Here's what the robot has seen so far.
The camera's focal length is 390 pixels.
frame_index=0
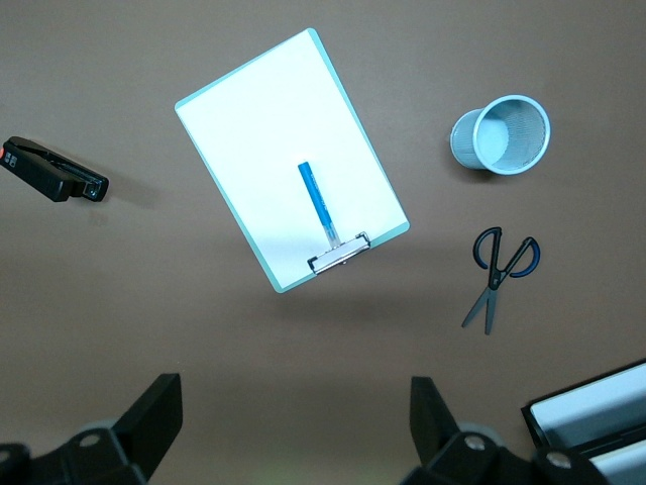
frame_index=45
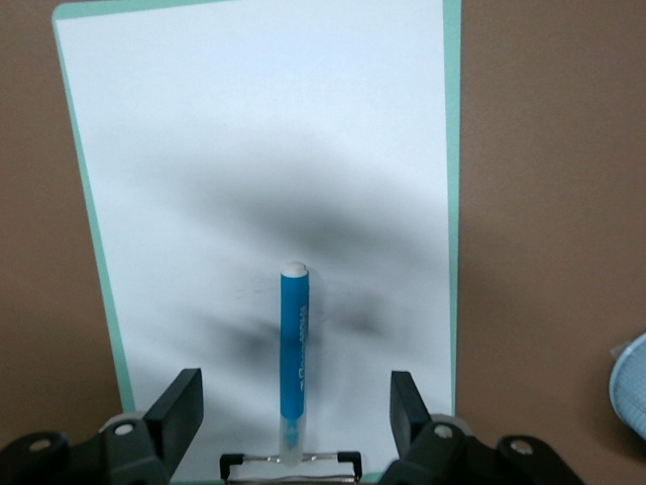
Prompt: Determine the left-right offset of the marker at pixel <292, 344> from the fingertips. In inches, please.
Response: Left: 0.3 in.

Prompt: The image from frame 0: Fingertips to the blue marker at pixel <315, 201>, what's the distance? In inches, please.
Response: 16.0 in.

